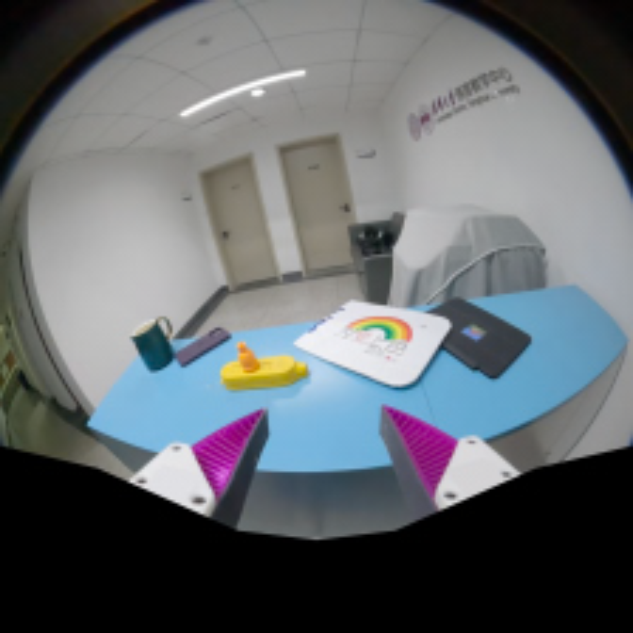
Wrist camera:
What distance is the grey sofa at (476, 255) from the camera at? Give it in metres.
About 0.70 metres.
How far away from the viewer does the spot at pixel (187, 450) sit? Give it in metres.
About 0.09 metres.
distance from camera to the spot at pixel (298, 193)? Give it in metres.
About 3.31 metres.
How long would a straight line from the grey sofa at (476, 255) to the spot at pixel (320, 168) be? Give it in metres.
About 3.14 metres.
